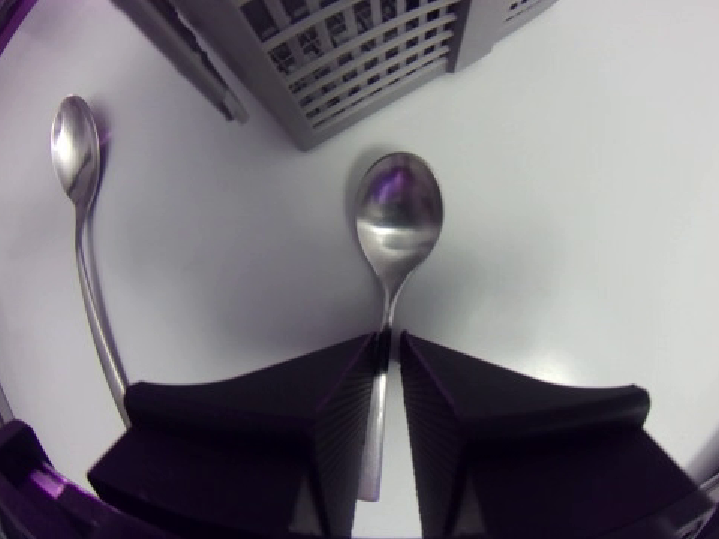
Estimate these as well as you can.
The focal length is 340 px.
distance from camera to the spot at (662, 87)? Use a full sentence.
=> The distance from the camera to the spot at (662, 87) comes out to 97 millimetres.
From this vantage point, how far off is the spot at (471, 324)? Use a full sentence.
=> The z-distance from the camera to the spot at (471, 324) is 112 millimetres.
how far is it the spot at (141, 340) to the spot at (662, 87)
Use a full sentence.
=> The distance from the spot at (141, 340) to the spot at (662, 87) is 275 millimetres.
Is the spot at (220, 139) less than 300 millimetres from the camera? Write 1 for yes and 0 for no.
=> 1
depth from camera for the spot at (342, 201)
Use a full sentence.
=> In this image, the depth of the spot at (342, 201) is roughly 117 millimetres.
